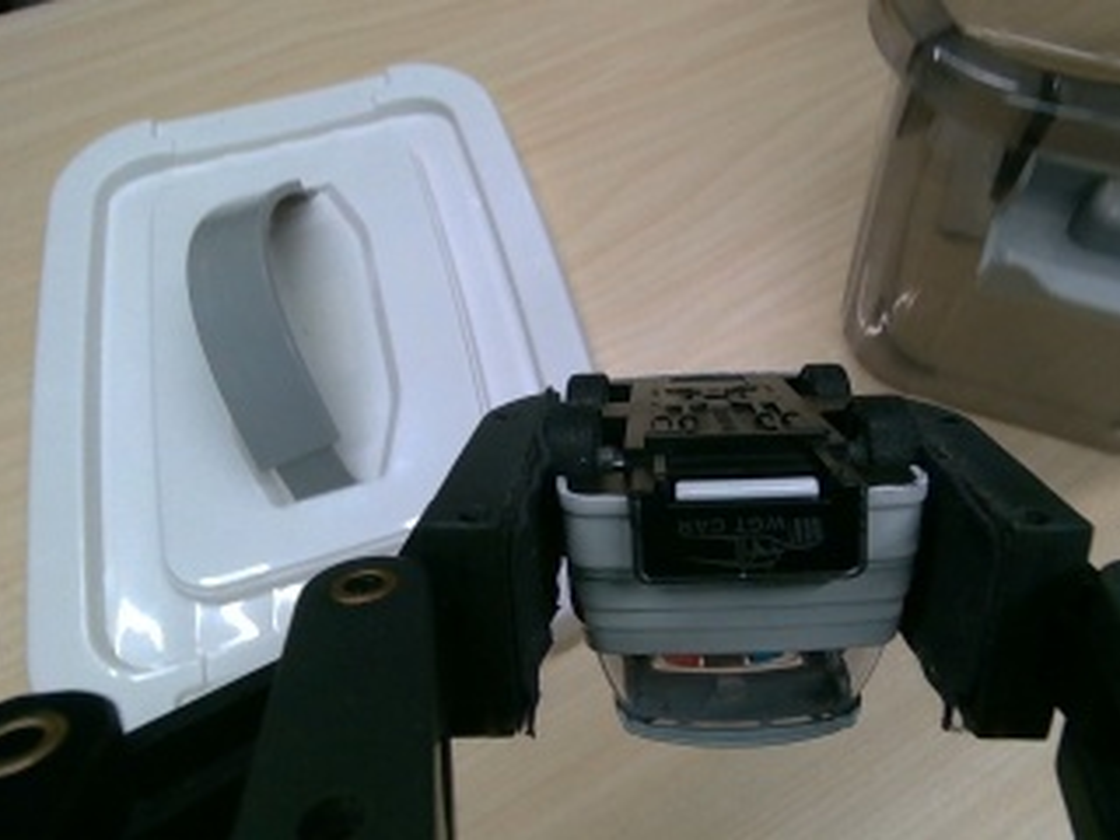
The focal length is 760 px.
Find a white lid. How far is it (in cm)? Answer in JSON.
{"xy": [246, 351], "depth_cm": 21.0}
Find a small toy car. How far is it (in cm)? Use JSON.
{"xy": [722, 526], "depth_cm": 8.0}
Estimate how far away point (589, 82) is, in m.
0.324
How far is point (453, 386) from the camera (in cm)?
24.1
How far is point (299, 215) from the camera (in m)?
0.278
